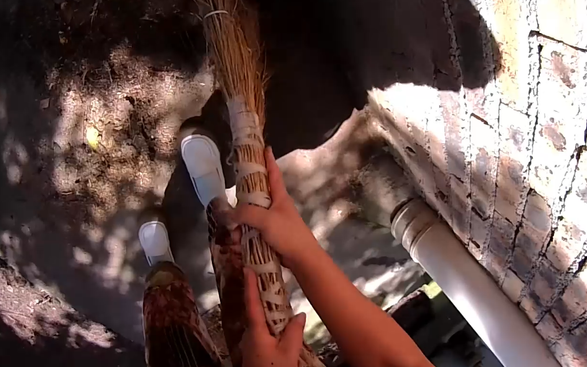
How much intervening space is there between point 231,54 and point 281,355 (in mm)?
394

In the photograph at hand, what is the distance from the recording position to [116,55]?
21.08 inches

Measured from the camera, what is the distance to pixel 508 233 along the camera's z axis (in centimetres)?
43.2

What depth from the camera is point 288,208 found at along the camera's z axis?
0.36 metres

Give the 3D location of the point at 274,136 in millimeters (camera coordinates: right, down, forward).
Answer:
(-52, -129, 797)

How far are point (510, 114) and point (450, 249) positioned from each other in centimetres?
47.2

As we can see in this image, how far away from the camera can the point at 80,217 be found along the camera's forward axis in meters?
0.70

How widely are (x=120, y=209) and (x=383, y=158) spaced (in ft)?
2.63

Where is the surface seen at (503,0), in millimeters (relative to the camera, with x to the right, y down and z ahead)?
(204, -195, 200)

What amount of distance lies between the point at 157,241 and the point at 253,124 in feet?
1.86

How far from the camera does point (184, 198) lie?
799 millimetres

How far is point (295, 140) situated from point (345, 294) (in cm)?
56.0

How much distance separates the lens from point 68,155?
2.008 feet

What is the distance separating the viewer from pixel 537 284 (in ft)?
1.25

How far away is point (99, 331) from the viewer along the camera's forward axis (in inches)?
40.67

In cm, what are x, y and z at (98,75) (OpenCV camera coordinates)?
(-45.2, -25.8, 54.2)

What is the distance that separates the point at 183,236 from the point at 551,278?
3.103ft

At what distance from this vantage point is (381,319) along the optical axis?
0.991 feet
